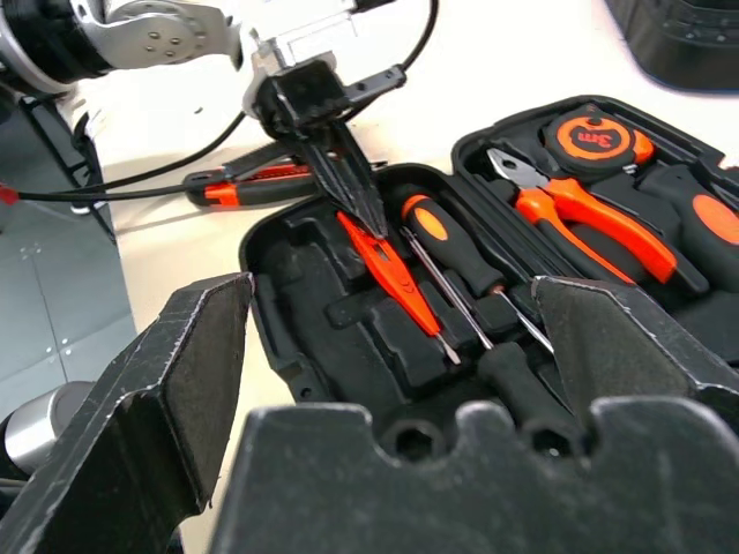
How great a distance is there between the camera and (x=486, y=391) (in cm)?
21.5

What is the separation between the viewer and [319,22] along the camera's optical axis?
0.779ft

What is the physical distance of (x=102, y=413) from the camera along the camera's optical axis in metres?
0.055

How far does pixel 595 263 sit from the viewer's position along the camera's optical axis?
0.758ft

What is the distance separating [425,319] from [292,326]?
0.072 m

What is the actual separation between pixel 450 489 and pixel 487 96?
15.75 inches

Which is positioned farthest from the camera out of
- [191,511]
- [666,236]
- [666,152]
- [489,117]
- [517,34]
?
[517,34]

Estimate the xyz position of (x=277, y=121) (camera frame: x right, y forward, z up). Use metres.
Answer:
(-0.051, 0.273, 0.092)

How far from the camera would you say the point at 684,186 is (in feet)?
0.865

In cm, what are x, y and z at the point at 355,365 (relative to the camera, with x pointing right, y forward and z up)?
(-0.4, 23.5, -4.6)

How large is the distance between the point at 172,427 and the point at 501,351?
0.586 ft

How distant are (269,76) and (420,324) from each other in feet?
0.512

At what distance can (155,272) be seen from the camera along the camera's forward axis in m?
0.304

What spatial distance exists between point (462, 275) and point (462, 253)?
0.013 meters

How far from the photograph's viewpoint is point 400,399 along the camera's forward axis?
8.63 inches

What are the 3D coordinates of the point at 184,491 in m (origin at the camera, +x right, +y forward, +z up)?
(-0.026, 0.065, -0.031)

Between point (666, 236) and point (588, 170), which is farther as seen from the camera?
point (588, 170)

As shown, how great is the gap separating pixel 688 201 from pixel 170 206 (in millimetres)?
341

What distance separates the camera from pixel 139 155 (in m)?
0.393

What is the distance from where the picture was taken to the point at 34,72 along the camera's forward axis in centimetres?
26.9

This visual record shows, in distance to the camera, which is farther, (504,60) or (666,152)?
(504,60)

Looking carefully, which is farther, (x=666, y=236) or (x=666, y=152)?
(x=666, y=152)

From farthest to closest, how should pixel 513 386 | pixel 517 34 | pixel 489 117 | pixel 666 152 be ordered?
pixel 517 34 > pixel 489 117 > pixel 666 152 > pixel 513 386
